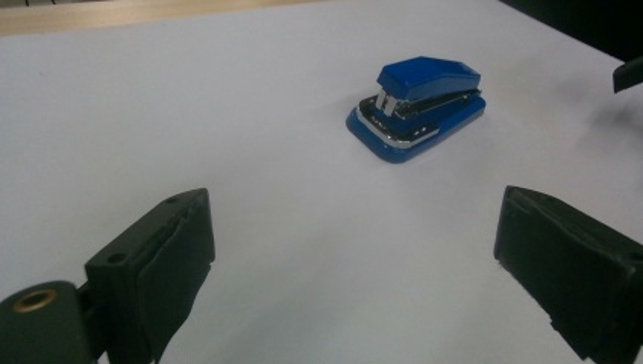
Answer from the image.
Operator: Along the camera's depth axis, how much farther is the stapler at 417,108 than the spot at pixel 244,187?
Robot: ~4.3 cm.
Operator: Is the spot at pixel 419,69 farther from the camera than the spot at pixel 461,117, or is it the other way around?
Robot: The spot at pixel 461,117.
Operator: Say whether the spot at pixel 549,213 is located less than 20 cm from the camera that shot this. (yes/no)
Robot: Yes.
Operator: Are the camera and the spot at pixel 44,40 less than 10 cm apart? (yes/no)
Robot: No.
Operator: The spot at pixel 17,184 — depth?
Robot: ~17.5 cm.
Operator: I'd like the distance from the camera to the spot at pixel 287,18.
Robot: ~35.1 cm.
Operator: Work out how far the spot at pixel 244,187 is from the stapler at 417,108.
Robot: ~13.8 cm.
